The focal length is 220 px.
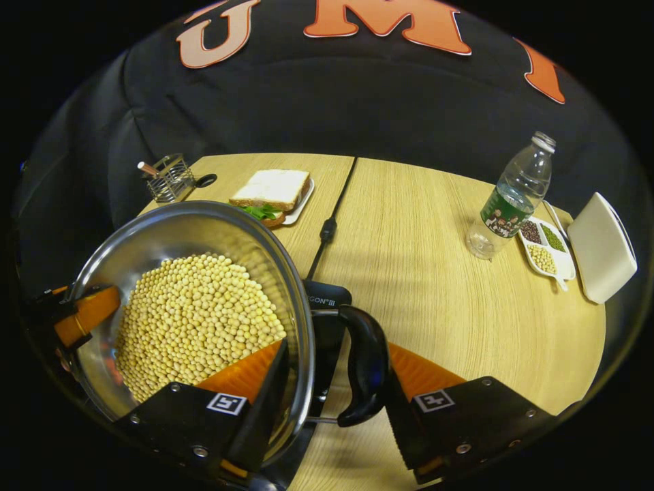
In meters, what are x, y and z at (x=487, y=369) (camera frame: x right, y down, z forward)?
(0.160, 0.137, 0.138)

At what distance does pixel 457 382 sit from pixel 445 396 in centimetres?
2.2

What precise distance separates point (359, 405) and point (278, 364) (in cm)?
5.2

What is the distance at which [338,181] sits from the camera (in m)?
0.35

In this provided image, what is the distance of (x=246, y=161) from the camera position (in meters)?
0.45

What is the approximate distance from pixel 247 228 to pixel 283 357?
0.349ft

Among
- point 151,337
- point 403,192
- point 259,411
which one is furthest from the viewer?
point 403,192

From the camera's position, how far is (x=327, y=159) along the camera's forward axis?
16.35 inches

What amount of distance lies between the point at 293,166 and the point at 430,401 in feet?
1.44

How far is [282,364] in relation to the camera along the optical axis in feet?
0.36

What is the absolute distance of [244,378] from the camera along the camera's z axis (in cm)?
8.9

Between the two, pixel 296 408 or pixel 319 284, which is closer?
pixel 296 408

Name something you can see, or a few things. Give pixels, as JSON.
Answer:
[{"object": "sandwich", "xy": [270, 189]}, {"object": "black cooktop", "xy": [325, 300]}]

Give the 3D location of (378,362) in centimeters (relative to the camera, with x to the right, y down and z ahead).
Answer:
(2.7, 6.9, 9.6)

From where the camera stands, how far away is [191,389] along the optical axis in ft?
0.20

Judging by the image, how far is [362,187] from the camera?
0.34 meters

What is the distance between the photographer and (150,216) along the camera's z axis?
0.17 metres

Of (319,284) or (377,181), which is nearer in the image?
(319,284)
